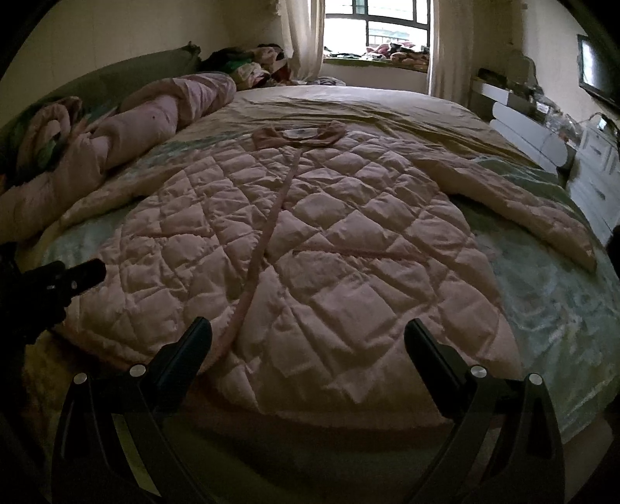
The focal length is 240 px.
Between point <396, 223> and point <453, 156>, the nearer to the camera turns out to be point <396, 223>.
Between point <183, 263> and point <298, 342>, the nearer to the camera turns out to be point <298, 342>.
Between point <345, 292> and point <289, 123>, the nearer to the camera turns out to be point <345, 292>.
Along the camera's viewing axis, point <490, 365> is 127 millimetres out.
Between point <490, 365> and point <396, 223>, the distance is 174 millimetres.
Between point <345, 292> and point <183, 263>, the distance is 151 millimetres.
